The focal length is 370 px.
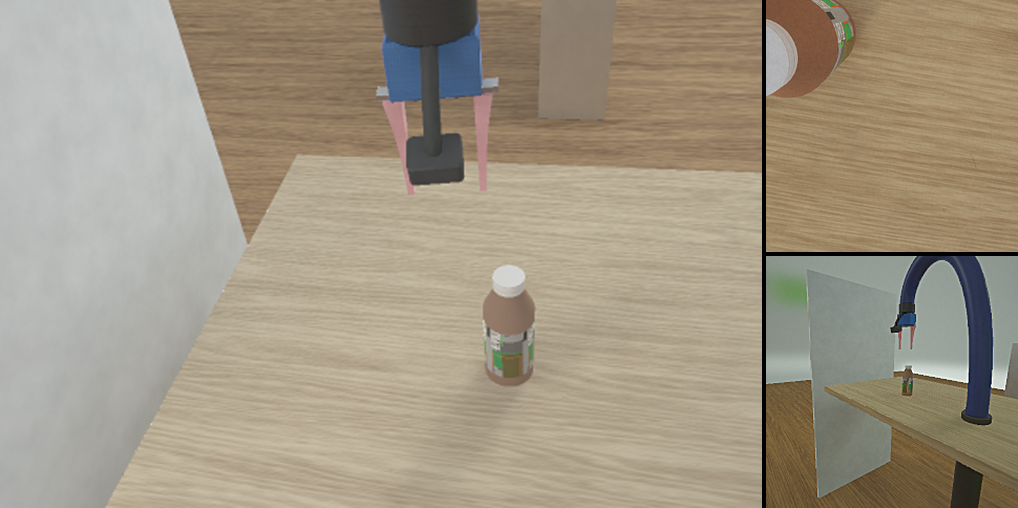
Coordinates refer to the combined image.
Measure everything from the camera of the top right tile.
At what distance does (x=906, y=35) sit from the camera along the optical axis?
271mm

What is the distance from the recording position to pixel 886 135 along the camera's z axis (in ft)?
0.97

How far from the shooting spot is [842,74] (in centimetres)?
28.1

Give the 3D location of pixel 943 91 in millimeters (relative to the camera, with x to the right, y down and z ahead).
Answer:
(40, -27, 284)

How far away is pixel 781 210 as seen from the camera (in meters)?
0.32

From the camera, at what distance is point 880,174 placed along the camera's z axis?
30.7 centimetres

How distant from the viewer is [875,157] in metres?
0.30

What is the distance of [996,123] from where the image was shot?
0.954 feet

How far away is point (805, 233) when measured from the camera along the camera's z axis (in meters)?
0.33

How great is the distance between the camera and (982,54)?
27.5cm
